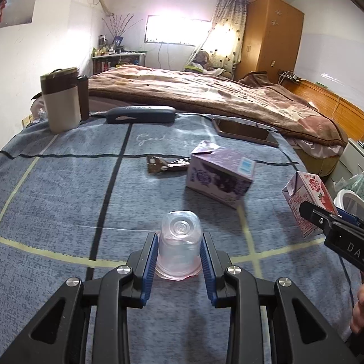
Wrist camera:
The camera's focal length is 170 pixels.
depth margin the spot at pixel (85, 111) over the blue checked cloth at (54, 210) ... 118mm
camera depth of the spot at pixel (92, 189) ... 183mm
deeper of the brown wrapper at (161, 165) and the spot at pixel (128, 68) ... the spot at pixel (128, 68)
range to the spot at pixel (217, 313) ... 106mm
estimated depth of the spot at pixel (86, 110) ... 272mm
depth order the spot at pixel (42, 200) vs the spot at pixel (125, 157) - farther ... the spot at pixel (125, 157)
